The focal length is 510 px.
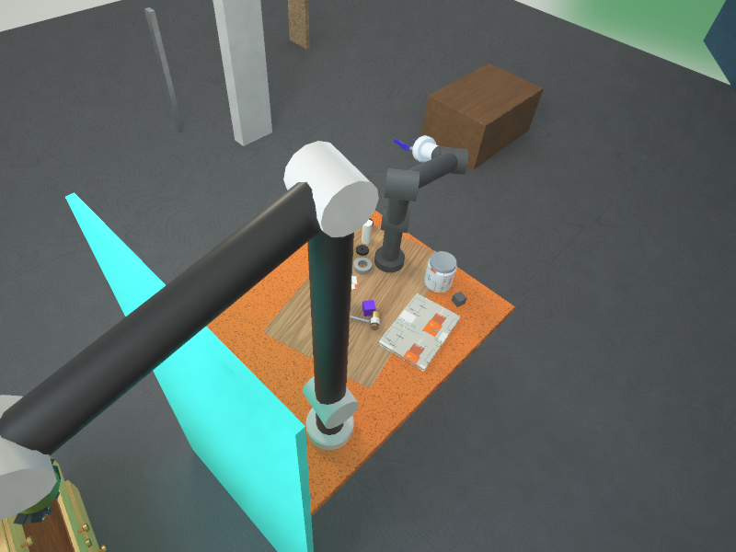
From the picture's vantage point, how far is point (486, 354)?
248.4cm

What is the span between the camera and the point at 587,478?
83.37 inches

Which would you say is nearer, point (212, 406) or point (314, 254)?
point (314, 254)

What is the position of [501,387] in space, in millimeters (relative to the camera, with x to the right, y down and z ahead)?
(627, 523, 2371)

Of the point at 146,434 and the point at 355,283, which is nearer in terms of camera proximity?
the point at 355,283

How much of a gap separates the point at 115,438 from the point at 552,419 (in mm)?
1888

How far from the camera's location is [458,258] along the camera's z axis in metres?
2.893

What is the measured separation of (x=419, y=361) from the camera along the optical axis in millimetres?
1419

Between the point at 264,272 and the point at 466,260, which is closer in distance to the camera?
the point at 264,272

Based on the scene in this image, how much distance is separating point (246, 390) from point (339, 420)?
0.379 meters

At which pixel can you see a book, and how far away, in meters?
[419, 331], 1.485 meters

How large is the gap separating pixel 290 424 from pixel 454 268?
0.893 m

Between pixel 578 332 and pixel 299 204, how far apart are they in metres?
2.317

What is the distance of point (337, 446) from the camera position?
1.241m

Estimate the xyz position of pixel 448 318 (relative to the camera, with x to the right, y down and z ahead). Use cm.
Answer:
(24.2, 12.9, 152.2)

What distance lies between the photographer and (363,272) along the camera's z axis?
5.325 ft

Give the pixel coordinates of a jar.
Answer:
[440, 271]

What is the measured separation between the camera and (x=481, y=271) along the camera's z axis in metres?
2.840

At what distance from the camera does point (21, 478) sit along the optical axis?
1.728ft
